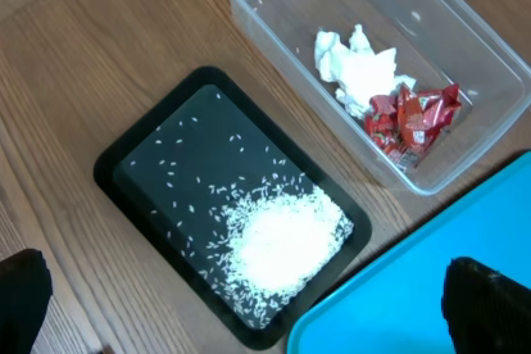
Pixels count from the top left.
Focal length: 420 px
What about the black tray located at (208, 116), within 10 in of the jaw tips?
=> Nope
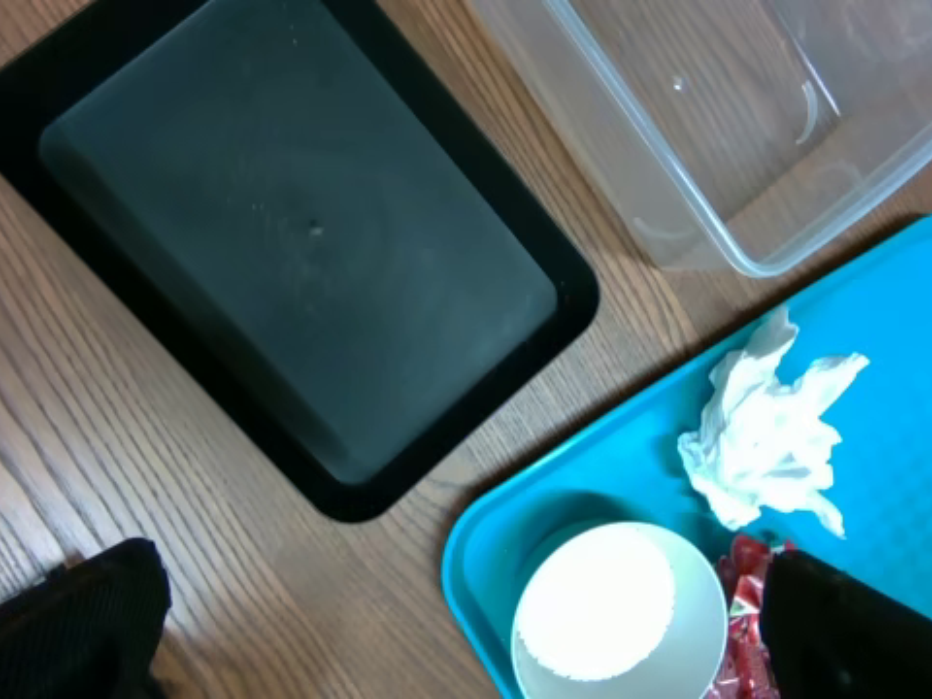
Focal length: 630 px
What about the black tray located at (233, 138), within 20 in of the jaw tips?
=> Yep
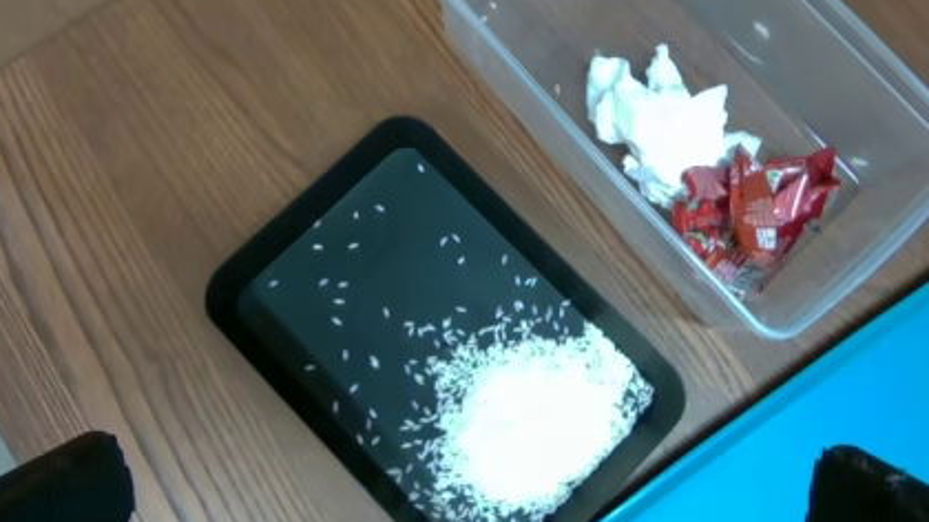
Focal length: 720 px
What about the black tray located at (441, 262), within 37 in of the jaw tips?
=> Yep
